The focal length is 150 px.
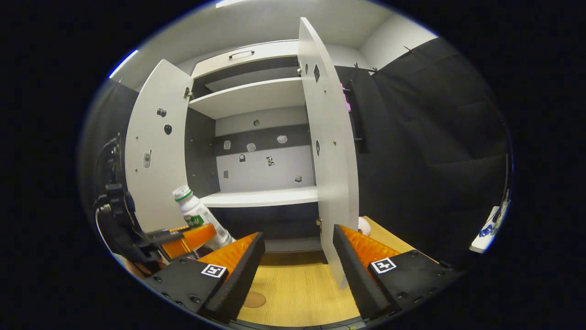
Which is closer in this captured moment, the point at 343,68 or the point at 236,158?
the point at 236,158

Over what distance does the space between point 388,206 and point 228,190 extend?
1110 millimetres

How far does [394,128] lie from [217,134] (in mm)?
1163

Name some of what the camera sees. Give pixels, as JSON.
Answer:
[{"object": "bottle", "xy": [197, 215]}]

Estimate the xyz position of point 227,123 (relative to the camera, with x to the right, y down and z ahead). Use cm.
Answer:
(-36.0, -27.9, 69.8)

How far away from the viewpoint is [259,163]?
0.727m

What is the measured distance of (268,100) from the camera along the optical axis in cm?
57.7

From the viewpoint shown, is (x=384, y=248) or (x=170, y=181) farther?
(x=170, y=181)

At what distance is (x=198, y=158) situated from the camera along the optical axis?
1.775ft

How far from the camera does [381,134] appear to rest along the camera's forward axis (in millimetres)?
882

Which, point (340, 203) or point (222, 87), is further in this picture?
point (222, 87)

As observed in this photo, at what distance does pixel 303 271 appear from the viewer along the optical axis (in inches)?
20.61

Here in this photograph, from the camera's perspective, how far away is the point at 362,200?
0.915 metres

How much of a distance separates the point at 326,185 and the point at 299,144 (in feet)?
1.394

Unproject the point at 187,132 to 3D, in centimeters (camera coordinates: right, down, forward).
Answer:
(-42.3, -16.2, 45.3)

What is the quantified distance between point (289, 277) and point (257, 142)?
755 millimetres

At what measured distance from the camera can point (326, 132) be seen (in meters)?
0.277

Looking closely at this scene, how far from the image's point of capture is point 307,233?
683 mm
